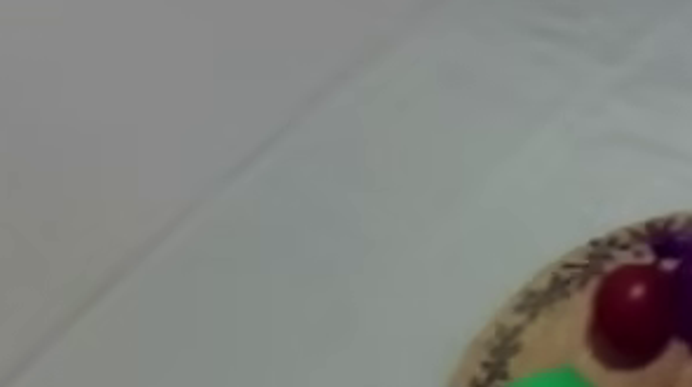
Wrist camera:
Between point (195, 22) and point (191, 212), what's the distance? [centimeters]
Around 16cm.
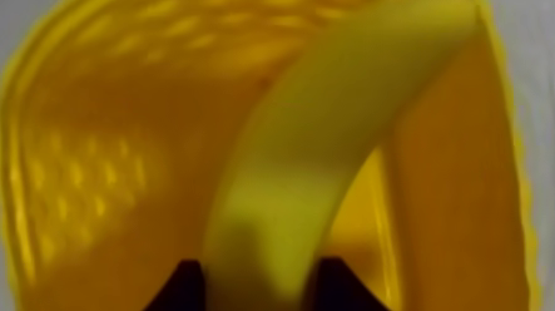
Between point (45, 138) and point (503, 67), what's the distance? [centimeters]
Around 24cm.
